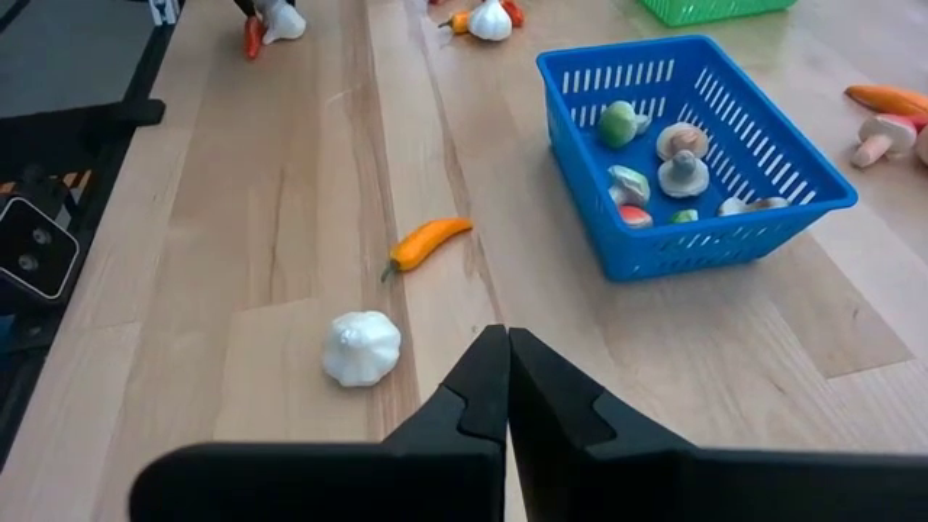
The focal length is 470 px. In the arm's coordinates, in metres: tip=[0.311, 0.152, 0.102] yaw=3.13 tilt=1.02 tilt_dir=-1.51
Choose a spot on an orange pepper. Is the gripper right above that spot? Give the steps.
Orange pepper: pixel (421, 244)
Spot straight below the gripper: (521, 471)
Gap right in the picture ≈ -0.046 m
Gap up in the picture ≈ 0.114 m
Picture right, in the arm's axes = (cos(yaw), sin(yaw)) = (cos(3.13), sin(3.13)) = (-1.000, 0.012)
Picture up, in the arm's axes = (-sin(yaw), cos(yaw)) = (-0.012, -1.000)
Move = gap right × picture right + gap up × picture up = -0.046 × (-1.000, 0.012) + 0.114 × (-0.012, -1.000) = (0.045, -0.115) m
Goal = tip + move = (0.311, 0.152) + (0.045, -0.115) = (0.356, 0.037) m
Distance to move = √(0.045² + (-0.115)²) = 0.123 m
Lined up (within 0.02 m)? 0.123 ≥ 0.02, so no
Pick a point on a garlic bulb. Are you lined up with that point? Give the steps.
Garlic bulb: pixel (363, 348)
Spot straight below the gripper: (521, 471)
Gap right in the picture ≈ -0.066 m
Gap up in the picture ≈ 0.045 m
Picture right, in the arm's axes = (cos(yaw), sin(yaw)) = (cos(3.13), sin(3.13)) = (-1.000, 0.012)
Picture up, in the arm's axes = (-sin(yaw), cos(yaw)) = (-0.012, -1.000)
Move = gap right × picture right + gap up × picture up = -0.066 × (-1.000, 0.012) + 0.045 × (-0.012, -1.000) = (0.065, -0.046) m
Goal = tip + move = (0.311, 0.152) + (0.065, -0.046) = (0.376, 0.106) m
Distance to move = √(0.065² + (-0.046)²) = 0.080 m
Lined up (within 0.02 m)? 0.080 ≥ 0.02, so no
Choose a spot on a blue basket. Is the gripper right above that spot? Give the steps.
Blue basket: pixel (674, 77)
Spot straight below the gripper: (521, 471)
Gap right in the picture ≈ 0.117 m
Gap up in the picture ≈ 0.233 m
Picture right, in the arm's axes = (cos(yaw), sin(yaw)) = (cos(3.13), sin(3.13)) = (-1.000, 0.012)
Picture up, in the arm's axes = (-sin(yaw), cos(yaw)) = (-0.012, -1.000)
Move = gap right × picture right + gap up × picture up = 0.117 × (-1.000, 0.012) + 0.233 × (-0.012, -1.000) = (-0.120, -0.232) m
Goal = tip + move = (0.311, 0.152) + (-0.120, -0.232) = (0.191, -0.080) m
Distance to move = √((-0.120)² + (-0.232)²) = 0.261 m
Lined up (within 0.02 m)? 0.261 ≥ 0.02, so no
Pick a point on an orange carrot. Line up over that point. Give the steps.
Orange carrot: pixel (891, 100)
Spot straight below the gripper: (521, 471)
Gap right in the picture ≈ 0.273 m
Gap up in the picture ≈ 0.239 m
Picture right, in the arm's axes = (cos(yaw), sin(yaw)) = (cos(3.13), sin(3.13)) = (-1.000, 0.012)
Picture up, in the arm's axes = (-sin(yaw), cos(yaw)) = (-0.012, -1.000)
Move = gap right × picture right + gap up × picture up = 0.273 × (-1.000, 0.012) + 0.239 × (-0.012, -1.000) = (-0.276, -0.236) m
Goal = tip + move = (0.311, 0.152) + (-0.276, -0.236) = (0.035, -0.084) m
Distance to move = √((-0.276)² + (-0.236)²) = 0.363 m
Lined up already (within 0.02 m)? 0.363 ≥ 0.02, so no
